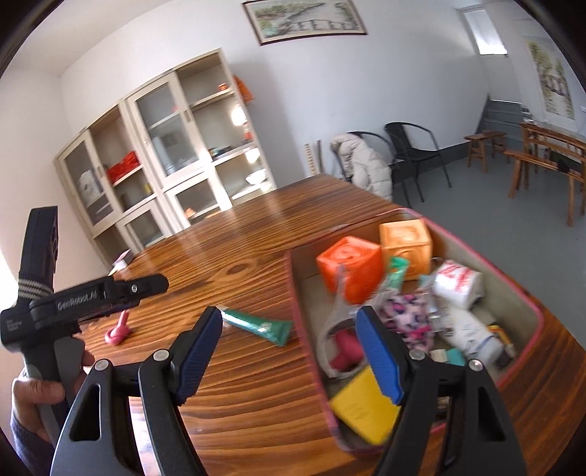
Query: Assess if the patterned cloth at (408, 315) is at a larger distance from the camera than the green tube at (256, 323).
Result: No.
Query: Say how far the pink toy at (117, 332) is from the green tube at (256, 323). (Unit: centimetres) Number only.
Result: 30.0
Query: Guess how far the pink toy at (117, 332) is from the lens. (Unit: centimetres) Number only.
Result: 31.5
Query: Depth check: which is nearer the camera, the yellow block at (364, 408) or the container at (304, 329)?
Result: yellow block
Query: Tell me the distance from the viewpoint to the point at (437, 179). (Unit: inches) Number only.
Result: 82.7
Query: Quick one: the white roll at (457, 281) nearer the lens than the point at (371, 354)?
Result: No.
